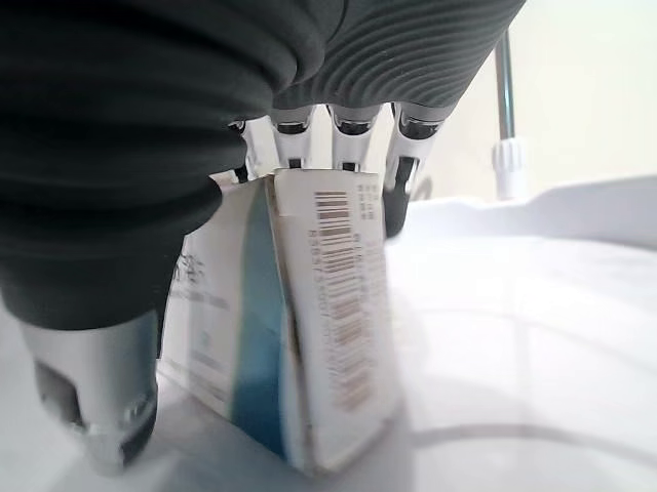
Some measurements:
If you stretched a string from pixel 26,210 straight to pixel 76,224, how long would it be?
0.6 centimeters
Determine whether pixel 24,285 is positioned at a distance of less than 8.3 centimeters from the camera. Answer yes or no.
Yes
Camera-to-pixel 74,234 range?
4.5 centimeters
